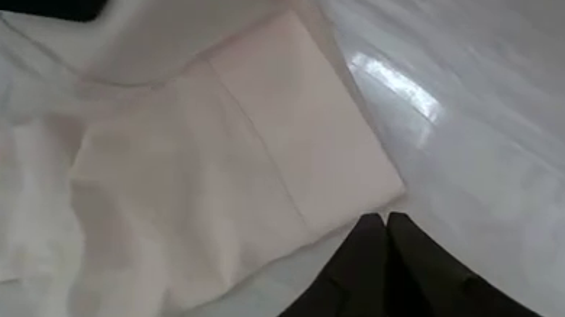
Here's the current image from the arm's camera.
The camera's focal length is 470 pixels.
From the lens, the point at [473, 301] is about 2.5 inches away.
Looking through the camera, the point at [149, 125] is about 8.5 inches away.
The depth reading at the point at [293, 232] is 7.6 inches.
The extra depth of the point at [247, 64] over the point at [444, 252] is 5.0 inches.
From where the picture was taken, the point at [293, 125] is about 7.8 inches away.
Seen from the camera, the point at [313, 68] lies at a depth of 7.9 inches.
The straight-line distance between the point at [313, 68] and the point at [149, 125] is 3.0 inches.
